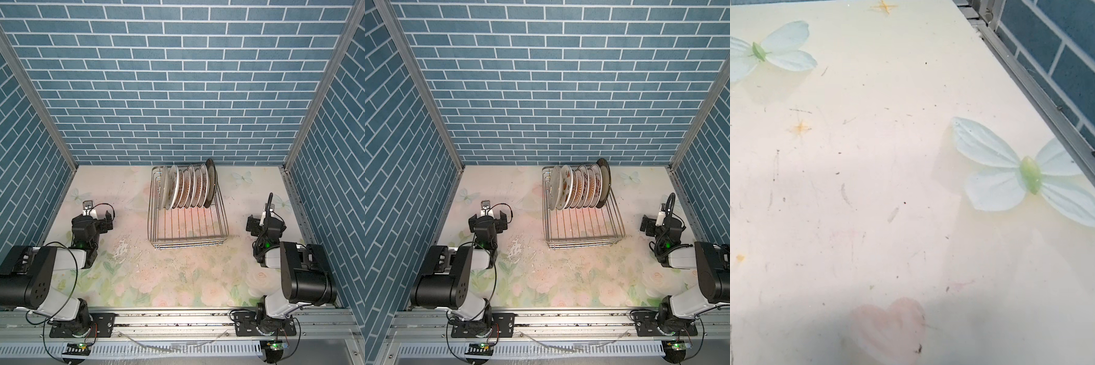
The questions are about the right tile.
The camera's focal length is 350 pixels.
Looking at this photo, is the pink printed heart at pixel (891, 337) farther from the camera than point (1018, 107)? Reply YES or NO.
NO.
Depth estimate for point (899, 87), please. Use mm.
Approximately 295 mm.
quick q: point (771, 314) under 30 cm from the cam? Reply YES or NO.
YES.
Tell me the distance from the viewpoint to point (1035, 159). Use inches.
Approximately 10.3 in.
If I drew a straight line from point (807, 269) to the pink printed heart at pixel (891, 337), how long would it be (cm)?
Approximately 5.4 cm.
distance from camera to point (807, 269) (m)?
Approximately 0.180 m.
